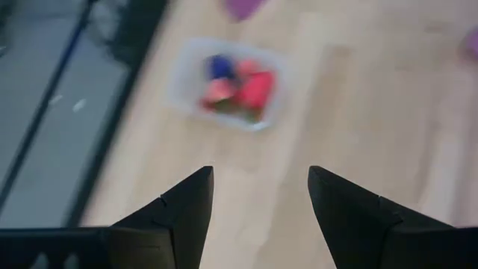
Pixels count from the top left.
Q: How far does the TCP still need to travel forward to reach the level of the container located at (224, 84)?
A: 27.4 cm
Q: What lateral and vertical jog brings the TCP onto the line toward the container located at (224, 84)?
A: 3.6 cm left; 0.6 cm up
